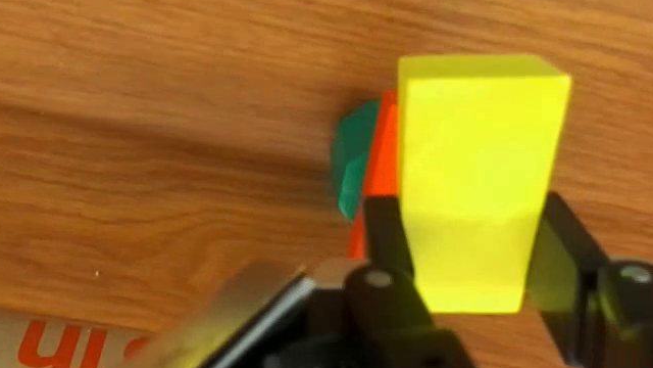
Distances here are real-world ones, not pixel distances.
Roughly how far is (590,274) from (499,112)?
3.5cm

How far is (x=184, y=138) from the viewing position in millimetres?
294

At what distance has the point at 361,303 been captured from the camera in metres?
0.12

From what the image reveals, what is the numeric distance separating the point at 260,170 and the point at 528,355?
15.5cm

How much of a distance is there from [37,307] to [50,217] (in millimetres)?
45

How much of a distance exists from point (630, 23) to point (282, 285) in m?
0.21

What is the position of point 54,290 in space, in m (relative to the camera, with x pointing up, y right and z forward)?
(-0.045, -0.115, 0.323)

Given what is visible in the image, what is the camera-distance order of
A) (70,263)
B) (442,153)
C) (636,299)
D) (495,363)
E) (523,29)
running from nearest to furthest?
(636,299) < (442,153) < (523,29) < (70,263) < (495,363)

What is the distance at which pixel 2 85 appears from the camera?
0.28m

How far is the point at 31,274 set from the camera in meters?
0.32

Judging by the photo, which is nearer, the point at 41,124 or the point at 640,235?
the point at 41,124

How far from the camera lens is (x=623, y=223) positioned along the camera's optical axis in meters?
0.32

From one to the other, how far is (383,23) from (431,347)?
0.19 m

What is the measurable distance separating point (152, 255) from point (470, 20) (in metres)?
0.16

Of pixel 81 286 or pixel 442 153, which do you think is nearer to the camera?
pixel 442 153

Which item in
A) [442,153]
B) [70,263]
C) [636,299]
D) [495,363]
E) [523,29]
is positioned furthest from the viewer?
[495,363]

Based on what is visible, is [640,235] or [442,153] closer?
[442,153]

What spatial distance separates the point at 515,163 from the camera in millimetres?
150

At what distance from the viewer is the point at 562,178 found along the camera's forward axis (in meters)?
0.31

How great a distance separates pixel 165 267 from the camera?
31.9 cm

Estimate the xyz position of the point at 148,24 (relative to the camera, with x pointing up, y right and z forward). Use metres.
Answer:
(0.059, -0.065, 0.275)

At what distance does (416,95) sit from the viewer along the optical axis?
0.14 m

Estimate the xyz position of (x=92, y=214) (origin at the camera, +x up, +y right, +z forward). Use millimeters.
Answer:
(-12, -95, 308)
